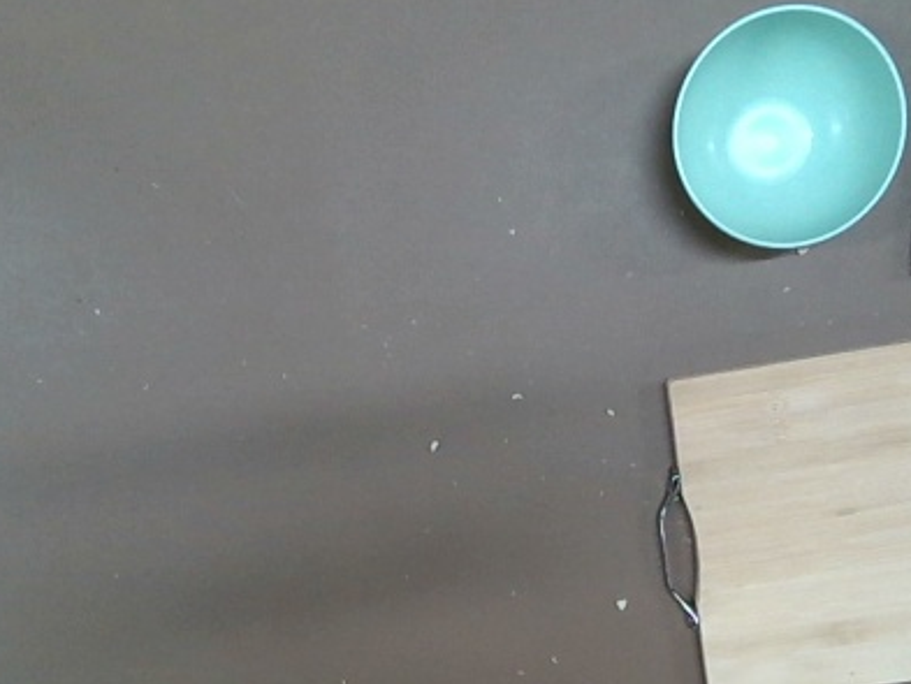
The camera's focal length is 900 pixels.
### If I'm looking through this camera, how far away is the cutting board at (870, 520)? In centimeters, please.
60.4 cm

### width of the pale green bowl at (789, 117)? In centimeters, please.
13.5 cm

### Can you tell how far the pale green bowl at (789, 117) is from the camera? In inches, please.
21.8 in

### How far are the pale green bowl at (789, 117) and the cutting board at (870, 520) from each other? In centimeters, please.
26.7 cm

